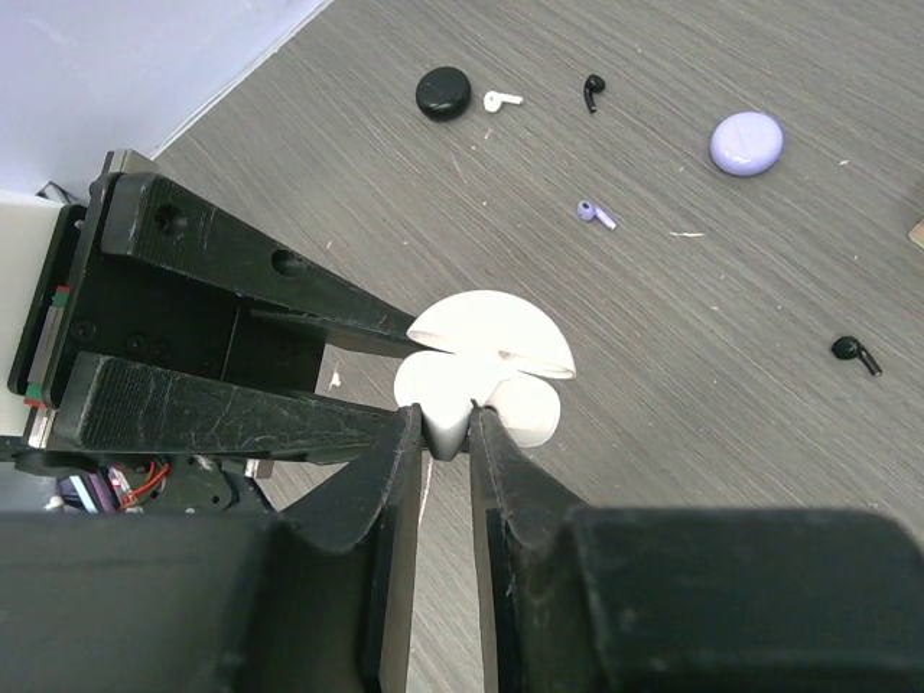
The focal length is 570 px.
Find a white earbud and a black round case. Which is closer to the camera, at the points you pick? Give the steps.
White earbud: at (451, 415), depth ~ 14.0 cm
Black round case: at (443, 93), depth ~ 48.4 cm
Comparison: 14.0 < 48.4
Closer to the camera: white earbud
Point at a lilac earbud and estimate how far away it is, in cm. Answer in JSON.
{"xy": [592, 214], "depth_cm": 43.7}
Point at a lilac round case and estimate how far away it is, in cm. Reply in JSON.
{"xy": [747, 142], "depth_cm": 41.1}
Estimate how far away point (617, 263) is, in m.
0.428
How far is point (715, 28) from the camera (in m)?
0.464
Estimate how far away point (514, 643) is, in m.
0.061
